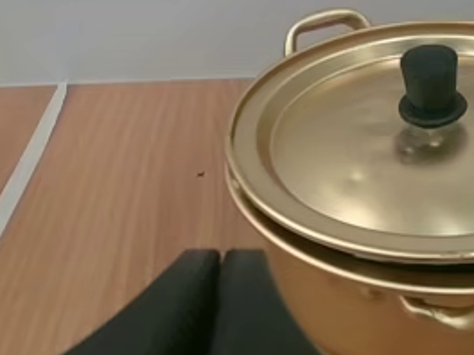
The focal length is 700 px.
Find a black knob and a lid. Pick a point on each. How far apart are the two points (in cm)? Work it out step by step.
Black knob: at (431, 103), depth ≈ 27.7 cm
Lid: at (458, 142), depth ≈ 27.6 cm
Difference across the image ≈ 1.9 cm
Depth difference = 27.7 − 27.6 = 0.1 cm
Total distance = √(difference across the image² + depth difference²) = √(1.9² + 0.1²) = 1.9 cm
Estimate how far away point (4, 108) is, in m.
0.474
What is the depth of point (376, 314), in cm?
24.4
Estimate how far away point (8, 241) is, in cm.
35.3
